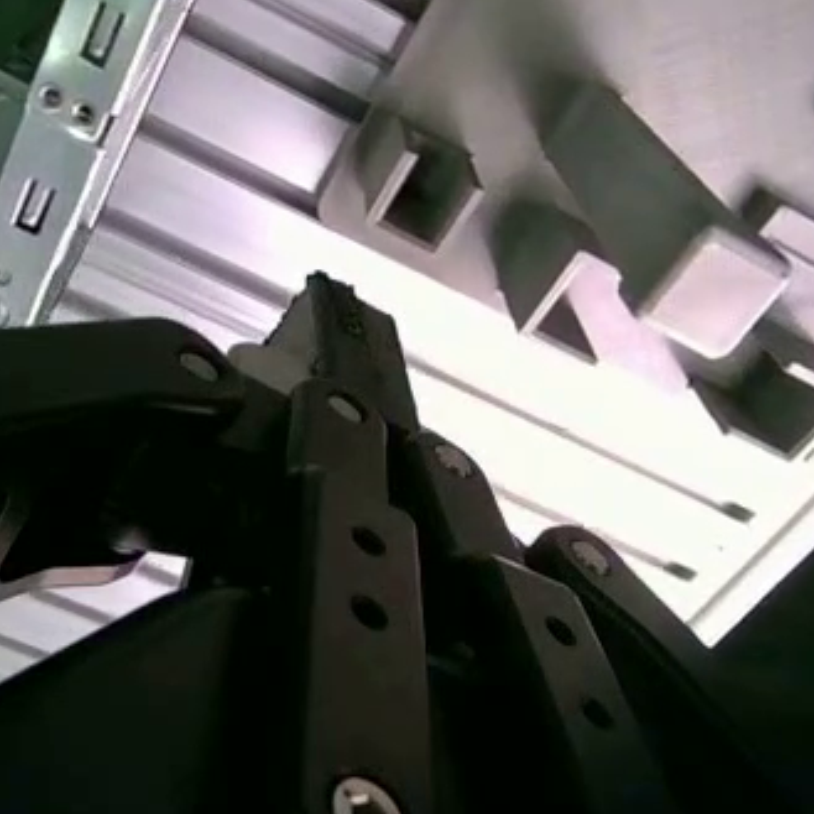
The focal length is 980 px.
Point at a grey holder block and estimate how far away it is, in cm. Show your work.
Location: (703, 278)
Edge pixels: (615, 263), (697, 180)
Span in pixels = √((697 - 615)² + (263 - 180)²) = 117 px
Real span ≈ 2.8 cm
Distance from the camera = focal length × real span / span in pixels = 980 × 2.8 / 117 = 23.5 cm
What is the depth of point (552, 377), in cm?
40.6
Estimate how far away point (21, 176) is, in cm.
19.4
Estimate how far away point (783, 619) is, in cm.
146.0
